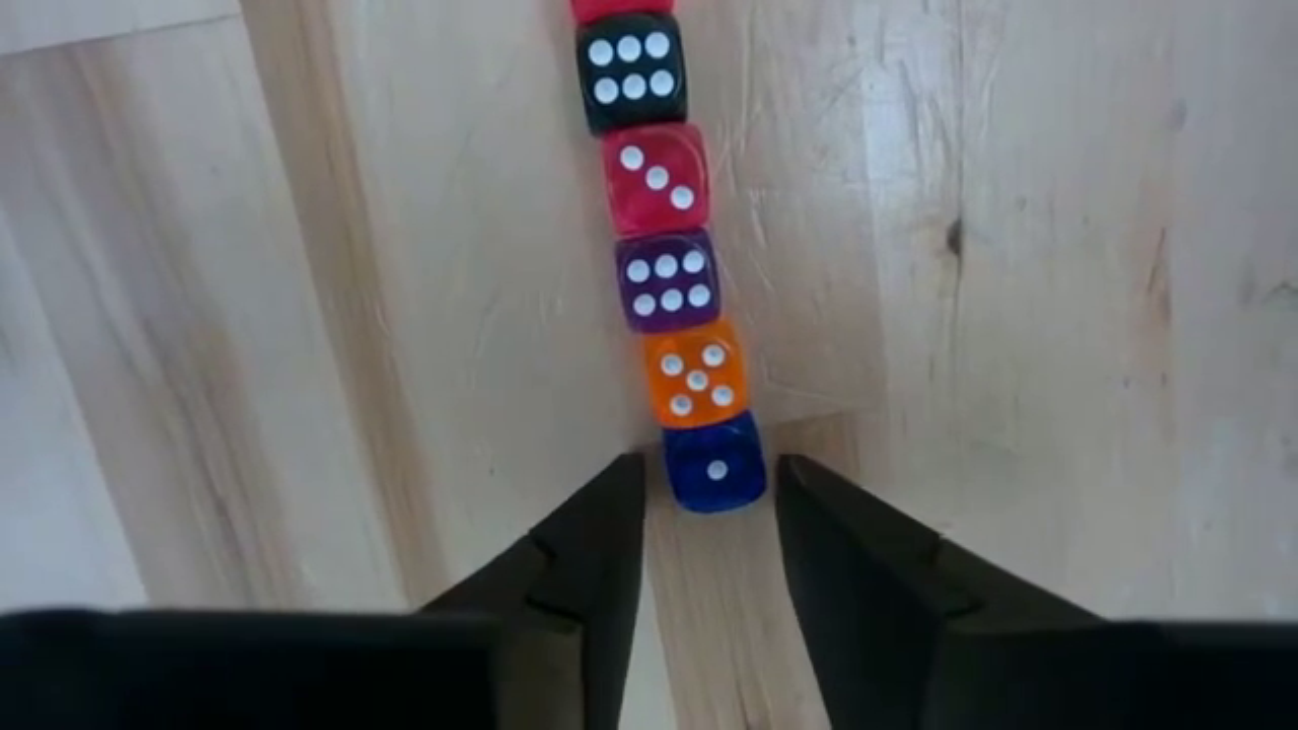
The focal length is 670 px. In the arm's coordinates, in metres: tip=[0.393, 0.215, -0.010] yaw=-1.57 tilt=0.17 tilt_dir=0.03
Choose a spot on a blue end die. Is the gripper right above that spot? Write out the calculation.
Blue end die: pixel (712, 465)
Where the gripper would land: (719, 482)
Offset right in the picture ≈ -0.002 m
Offset up in the picture ≈ 0.007 m
Picture right, in the arm's axes = (cos(yaw), sin(yaw)) = (cos(-1.57), sin(-1.57)) = (0.001, -1.000)
Picture up, in the arm's axes = (-sin(yaw), cos(yaw)) = (1.000, 0.001)
Move = offset right × picture right + offset up × picture up = -0.002 × (0.001, -1.000) + 0.007 × (1.000, 0.001) = (0.007, 0.002) m
New position = tip + move = (0.393, 0.215) + (0.007, 0.002) = (0.400, 0.217) m
Distance to move = √(0.007² + 0.002²) = 0.007 m
Lined up (within 0.02 m)? 0.007 < 0.02, so yes
